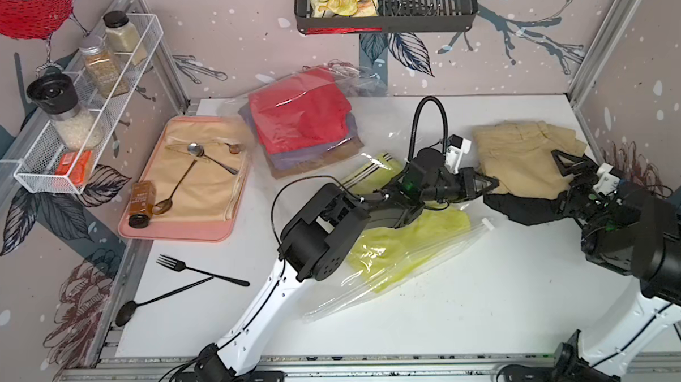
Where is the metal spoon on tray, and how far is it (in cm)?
(199, 152), 109.6 cm
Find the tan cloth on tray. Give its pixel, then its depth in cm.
(200, 166), 107.8 cm
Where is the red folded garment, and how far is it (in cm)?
(305, 109), 107.6 cm
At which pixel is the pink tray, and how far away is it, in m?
(192, 188), 1.032 m
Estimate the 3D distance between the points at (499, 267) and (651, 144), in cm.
47.2
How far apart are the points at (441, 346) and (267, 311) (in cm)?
38.1
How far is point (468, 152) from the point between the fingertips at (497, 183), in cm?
9.5
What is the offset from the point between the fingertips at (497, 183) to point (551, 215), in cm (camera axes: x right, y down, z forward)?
12.8, 7.3, 1.5
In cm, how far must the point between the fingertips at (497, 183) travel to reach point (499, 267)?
18.2
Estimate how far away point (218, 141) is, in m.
1.125
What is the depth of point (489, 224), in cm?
91.3
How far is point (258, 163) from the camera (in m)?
1.056
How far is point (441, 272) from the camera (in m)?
0.900
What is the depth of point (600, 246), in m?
0.727
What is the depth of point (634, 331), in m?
0.565
